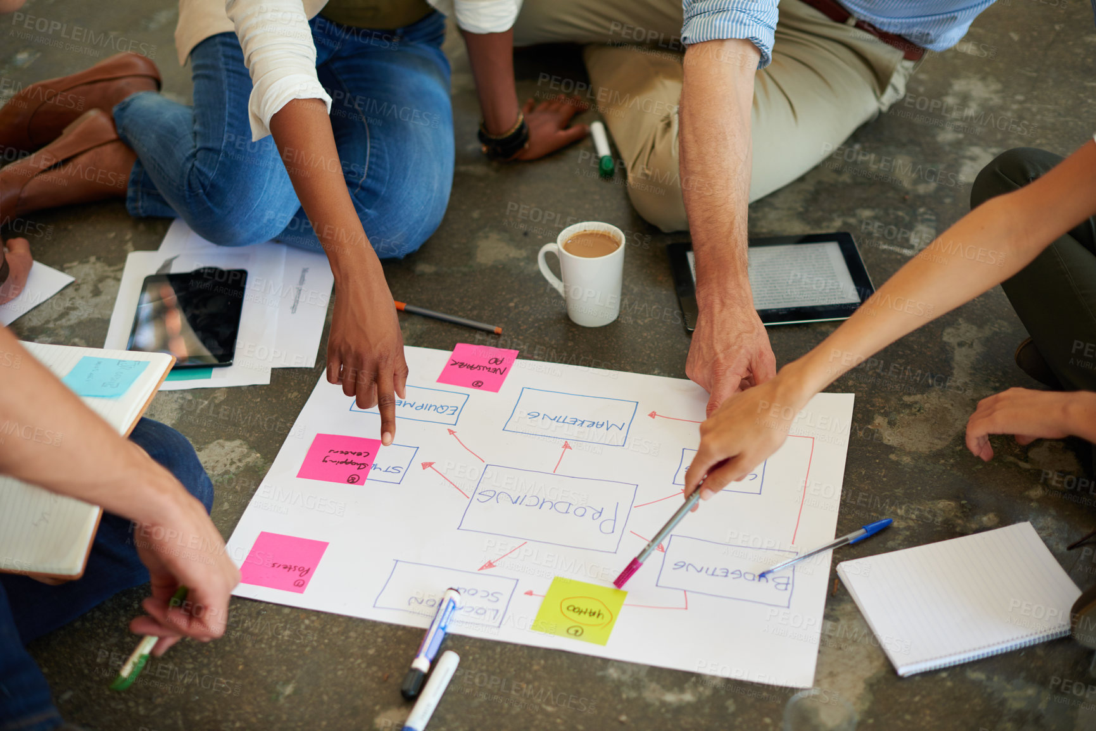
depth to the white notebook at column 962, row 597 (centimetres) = 78.5
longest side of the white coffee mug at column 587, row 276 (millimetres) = 112
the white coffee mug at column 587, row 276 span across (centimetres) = 7.8
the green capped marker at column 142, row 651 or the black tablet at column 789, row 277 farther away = black tablet
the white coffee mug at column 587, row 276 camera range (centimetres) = 101.6
